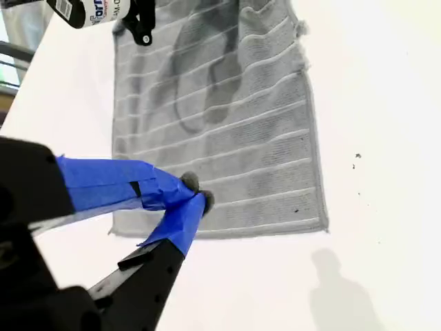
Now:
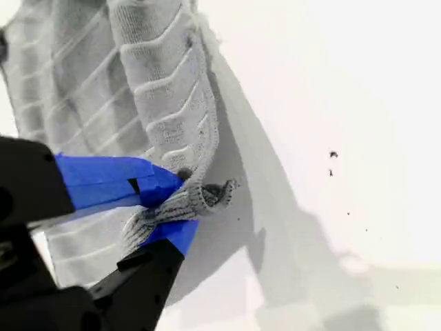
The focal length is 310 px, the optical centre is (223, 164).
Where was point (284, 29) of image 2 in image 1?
[357, 96]
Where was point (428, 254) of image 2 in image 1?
[416, 265]
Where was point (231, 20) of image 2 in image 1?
[321, 79]
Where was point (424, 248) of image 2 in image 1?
[415, 260]
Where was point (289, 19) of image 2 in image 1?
[362, 91]
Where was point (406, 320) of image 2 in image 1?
[391, 307]
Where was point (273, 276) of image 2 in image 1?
[303, 260]
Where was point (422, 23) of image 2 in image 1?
out of view
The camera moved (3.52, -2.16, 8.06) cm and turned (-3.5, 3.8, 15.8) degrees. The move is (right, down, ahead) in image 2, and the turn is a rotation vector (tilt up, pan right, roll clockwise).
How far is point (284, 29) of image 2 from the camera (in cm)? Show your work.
Same point in image 1: (357, 96)
Lens distortion: small
Corrected for the turn = (357, 96) rotated by (3.5, -3.8, -15.8) degrees = (310, 47)
Parallax in x = 310 - 284 = 26 px
Pixels from centre = 310 - 223 = 87 px
Depth = (focal length * move right - pixels from centre * move ahead) / parallax = (310 * 3.52 - 87 * 8.06) / 26 = (1091.2 - 701.22) / 26 = 389.98 / 26 = 15.0 cm
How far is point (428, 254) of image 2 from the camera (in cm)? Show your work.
Same point in image 1: (416, 265)
Lens distortion: small
Corrected for the turn = (416, 265) rotated by (3.5, -3.8, -15.8) degrees = (403, 191)
Parallax in y = 191 - 254 = -63 px
Pixels from centre = 191 - 164 = 27 px
Depth = (focal length * move down - pixels from centre * move ahead) / parallax = (310 * (-2.16) - 27 * 8.06) / (-63) = (-669.6 - 217.62) / (-63) = -887.22 / (-63) = 14.1 cm
